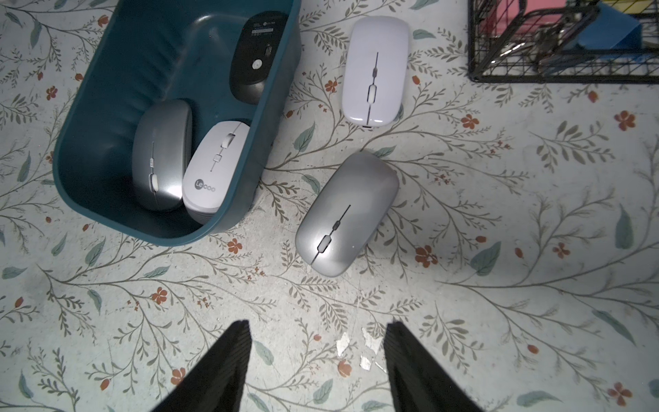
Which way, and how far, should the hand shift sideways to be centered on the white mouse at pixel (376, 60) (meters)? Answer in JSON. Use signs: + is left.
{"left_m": -0.049}
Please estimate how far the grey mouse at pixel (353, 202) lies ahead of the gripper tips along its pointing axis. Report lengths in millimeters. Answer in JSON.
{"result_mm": 114}
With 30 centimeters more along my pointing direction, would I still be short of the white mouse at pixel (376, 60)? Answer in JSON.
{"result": false}
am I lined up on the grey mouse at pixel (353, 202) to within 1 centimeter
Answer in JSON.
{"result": false}
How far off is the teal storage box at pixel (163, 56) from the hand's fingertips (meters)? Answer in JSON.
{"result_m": 0.300}
